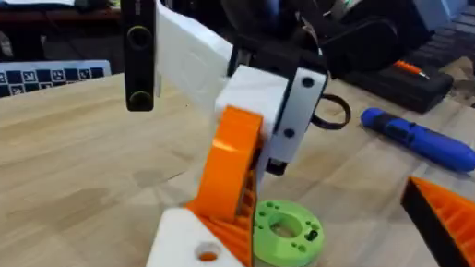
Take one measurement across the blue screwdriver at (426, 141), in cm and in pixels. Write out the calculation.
Actual size ~ 4.3 cm
Edges: (421, 154), (432, 131)
Size in pixels = sqrt((432 - 421)**2 + (154 - 131)**2) = 25 px
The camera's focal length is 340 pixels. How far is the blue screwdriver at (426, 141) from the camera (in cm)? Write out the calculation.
Distance from the camera = focal length * actual size / size in pixels = 340 * 4.3 / 25 = 58.5 cm
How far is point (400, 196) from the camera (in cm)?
48.6
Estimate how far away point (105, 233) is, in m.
0.347
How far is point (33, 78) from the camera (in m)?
1.335
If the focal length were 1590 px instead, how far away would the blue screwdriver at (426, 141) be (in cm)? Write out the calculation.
Distance from the camera = focal length * actual size / size in pixels = 1590 * 4.3 / 25 = 273.5 cm
